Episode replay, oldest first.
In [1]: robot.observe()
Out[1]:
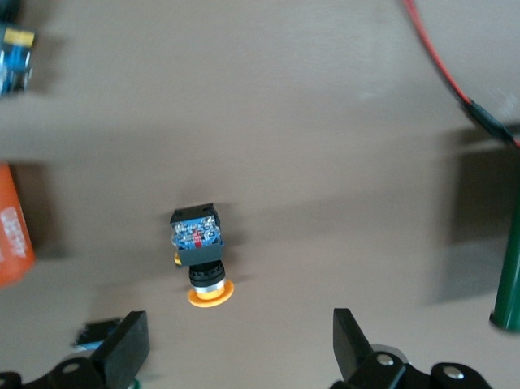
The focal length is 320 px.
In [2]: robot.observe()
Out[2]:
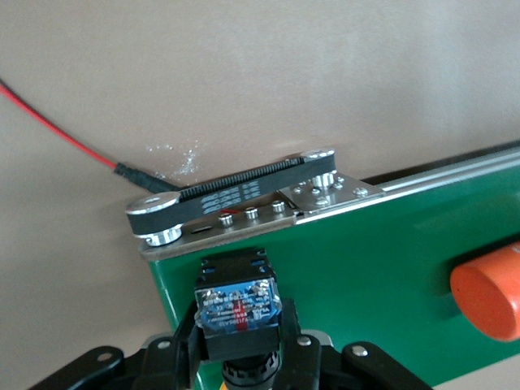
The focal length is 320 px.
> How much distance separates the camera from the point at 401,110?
The estimated depth of the point at 401,110 from the camera is 23.8 cm.
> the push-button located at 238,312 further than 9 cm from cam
Yes.
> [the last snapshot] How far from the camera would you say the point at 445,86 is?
The z-distance from the camera to the point at 445,86 is 24.1 cm.
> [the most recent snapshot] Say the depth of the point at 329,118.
The point at 329,118 is at a depth of 22.7 cm.
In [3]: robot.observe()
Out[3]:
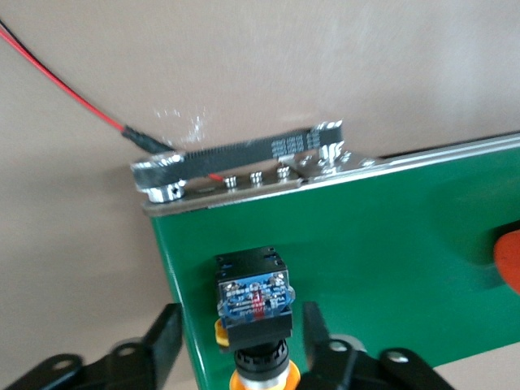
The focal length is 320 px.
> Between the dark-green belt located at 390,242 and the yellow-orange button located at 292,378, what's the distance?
The real-world distance between the dark-green belt located at 390,242 and the yellow-orange button located at 292,378 is approximately 9.3 cm.
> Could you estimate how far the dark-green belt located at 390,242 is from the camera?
The camera sees the dark-green belt located at 390,242 at a depth of 18.5 cm.
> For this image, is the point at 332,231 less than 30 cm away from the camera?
Yes.
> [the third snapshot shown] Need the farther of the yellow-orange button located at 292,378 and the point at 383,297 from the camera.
Of the yellow-orange button located at 292,378 and the point at 383,297, the more distant from the viewpoint is the point at 383,297.
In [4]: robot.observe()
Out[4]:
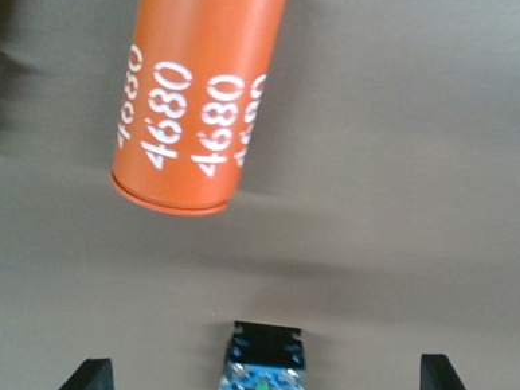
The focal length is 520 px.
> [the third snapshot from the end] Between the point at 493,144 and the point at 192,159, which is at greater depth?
Of the point at 493,144 and the point at 192,159, the one farther from the camera is the point at 493,144.
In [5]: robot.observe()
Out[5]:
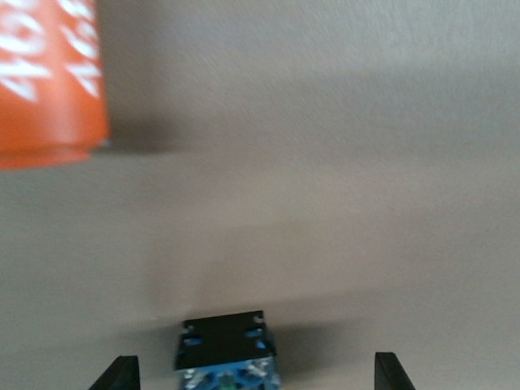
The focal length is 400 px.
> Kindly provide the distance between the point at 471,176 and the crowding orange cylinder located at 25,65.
The point at 471,176 and the crowding orange cylinder located at 25,65 are 14.6 cm apart.
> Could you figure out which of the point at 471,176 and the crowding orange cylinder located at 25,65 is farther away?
When the point at 471,176 and the crowding orange cylinder located at 25,65 are compared by camera distance, the farther is the point at 471,176.
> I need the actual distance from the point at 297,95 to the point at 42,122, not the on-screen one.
A straight line from the point at 297,95 to the point at 42,122 would be 7.5 cm long.
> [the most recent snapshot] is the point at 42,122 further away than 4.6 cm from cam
Yes.
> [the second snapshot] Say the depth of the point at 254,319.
The point at 254,319 appears at a camera distance of 13.2 cm.
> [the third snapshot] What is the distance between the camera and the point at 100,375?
As far as I can tell, the point at 100,375 is 10.6 cm from the camera.
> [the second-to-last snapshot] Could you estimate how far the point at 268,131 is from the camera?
Relative to the camera, the point at 268,131 sits at a depth of 21.0 cm.
